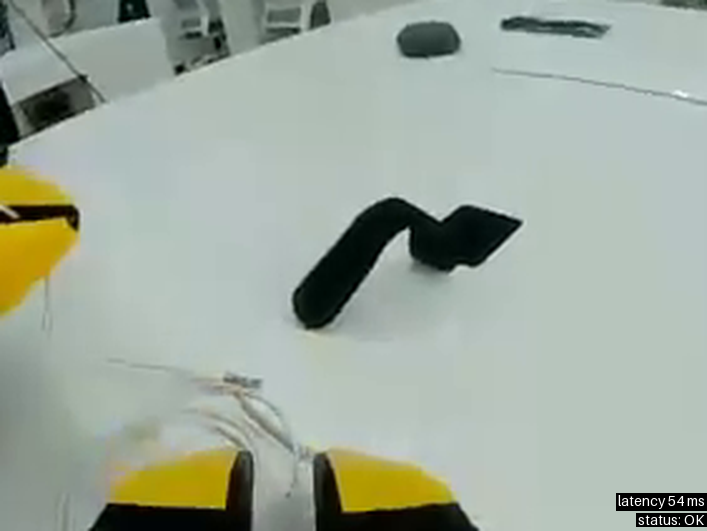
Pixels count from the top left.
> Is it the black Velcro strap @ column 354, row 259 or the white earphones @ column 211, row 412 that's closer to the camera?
the white earphones
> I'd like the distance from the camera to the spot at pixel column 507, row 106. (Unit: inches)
approximately 15.8 inches
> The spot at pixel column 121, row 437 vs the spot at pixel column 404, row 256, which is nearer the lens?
the spot at pixel column 121, row 437
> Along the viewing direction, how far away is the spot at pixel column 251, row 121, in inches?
approximately 17.9 inches
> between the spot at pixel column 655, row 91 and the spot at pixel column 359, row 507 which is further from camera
the spot at pixel column 655, row 91
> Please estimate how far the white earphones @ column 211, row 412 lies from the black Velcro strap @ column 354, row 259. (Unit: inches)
approximately 3.1 inches
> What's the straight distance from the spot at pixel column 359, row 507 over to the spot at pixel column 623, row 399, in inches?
approximately 4.3 inches
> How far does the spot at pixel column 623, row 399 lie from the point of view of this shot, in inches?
approximately 6.2 inches
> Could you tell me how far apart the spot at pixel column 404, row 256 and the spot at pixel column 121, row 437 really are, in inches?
approximately 5.7 inches
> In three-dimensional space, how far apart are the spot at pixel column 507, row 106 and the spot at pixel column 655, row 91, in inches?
approximately 6.0 inches
